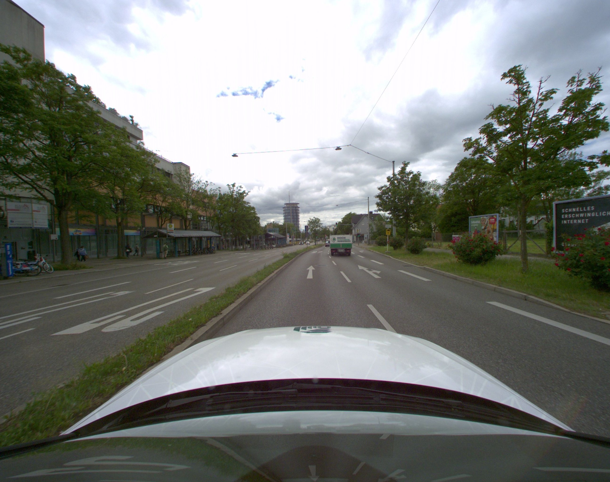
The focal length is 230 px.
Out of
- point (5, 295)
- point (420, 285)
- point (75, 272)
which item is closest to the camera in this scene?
point (420, 285)

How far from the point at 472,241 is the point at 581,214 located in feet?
19.9

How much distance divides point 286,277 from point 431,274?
6.29m

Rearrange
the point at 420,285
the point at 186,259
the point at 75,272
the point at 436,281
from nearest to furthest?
the point at 420,285
the point at 436,281
the point at 75,272
the point at 186,259

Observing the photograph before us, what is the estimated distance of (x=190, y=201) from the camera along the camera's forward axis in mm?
34335

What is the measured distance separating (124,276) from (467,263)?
18729 millimetres

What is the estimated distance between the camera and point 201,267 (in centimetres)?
1669

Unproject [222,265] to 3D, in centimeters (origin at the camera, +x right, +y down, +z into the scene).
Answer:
(-632, 187, 1669)

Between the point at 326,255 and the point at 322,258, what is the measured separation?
4.83m

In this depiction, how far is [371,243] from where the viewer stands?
172 feet

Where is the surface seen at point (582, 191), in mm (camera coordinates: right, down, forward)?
(39535, -6887, 33037)

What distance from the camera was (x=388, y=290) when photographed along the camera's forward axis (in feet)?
22.8

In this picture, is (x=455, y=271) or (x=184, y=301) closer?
(x=184, y=301)

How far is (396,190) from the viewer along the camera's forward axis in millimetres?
24068

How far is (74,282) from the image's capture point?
38.3 feet

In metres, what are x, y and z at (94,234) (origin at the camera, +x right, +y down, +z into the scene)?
(-24.20, -0.53, 25.71)

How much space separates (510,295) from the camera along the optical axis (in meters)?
5.98

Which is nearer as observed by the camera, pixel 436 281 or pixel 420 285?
pixel 420 285

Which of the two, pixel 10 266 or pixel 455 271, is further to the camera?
pixel 10 266

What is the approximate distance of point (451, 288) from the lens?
7.03 metres

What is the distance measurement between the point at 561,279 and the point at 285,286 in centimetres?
843

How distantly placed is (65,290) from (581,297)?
16919 millimetres

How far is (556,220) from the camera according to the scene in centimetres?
1270
